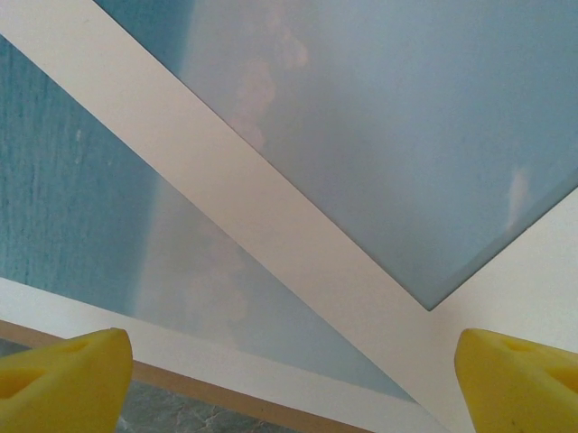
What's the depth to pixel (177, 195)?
About 108 mm
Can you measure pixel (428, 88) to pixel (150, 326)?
About 114 mm
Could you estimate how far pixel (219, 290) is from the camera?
About 114 mm
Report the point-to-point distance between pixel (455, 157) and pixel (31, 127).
About 126 mm
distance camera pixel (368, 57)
About 95 mm
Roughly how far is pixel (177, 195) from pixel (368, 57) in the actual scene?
About 68 mm
